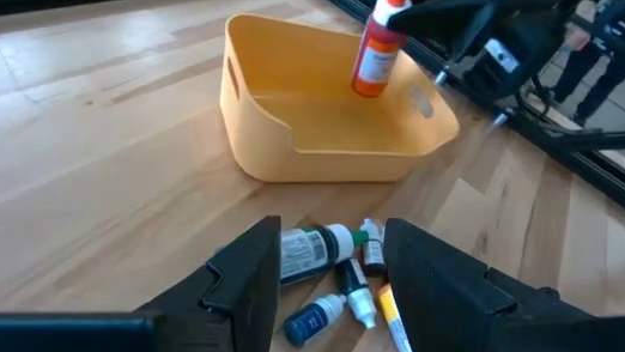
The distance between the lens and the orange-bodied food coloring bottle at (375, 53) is 33.4cm.
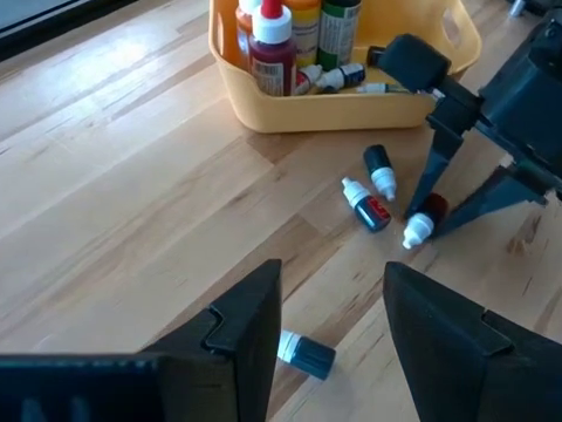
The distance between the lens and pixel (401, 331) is 9.1cm.
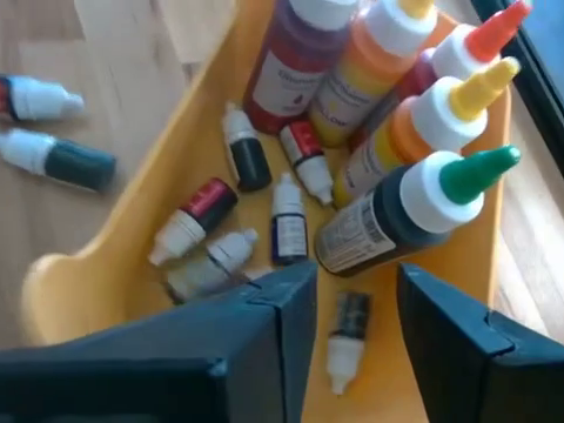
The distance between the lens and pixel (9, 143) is 17.4cm.
